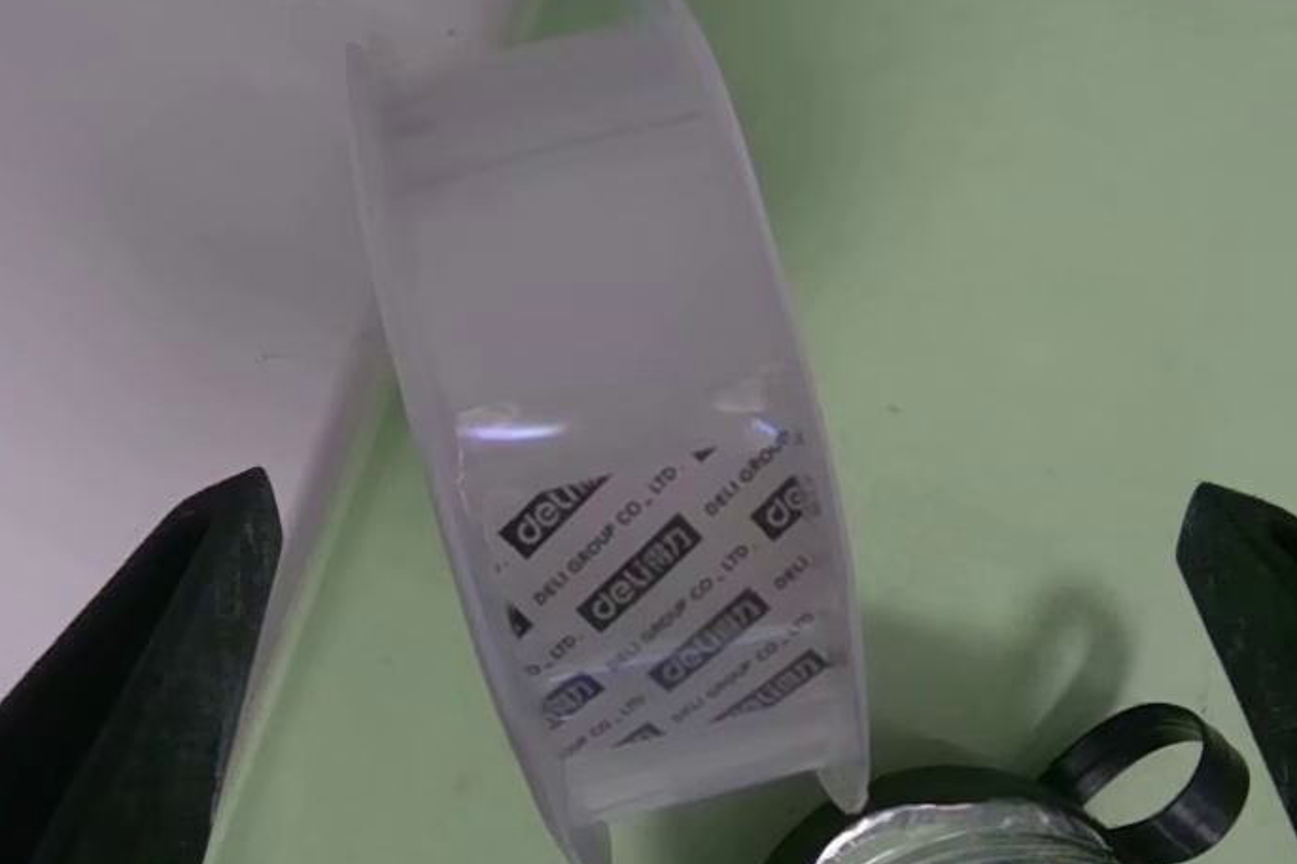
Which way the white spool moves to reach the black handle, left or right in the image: right.
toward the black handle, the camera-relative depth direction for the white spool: farther
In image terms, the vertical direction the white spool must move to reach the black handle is down.
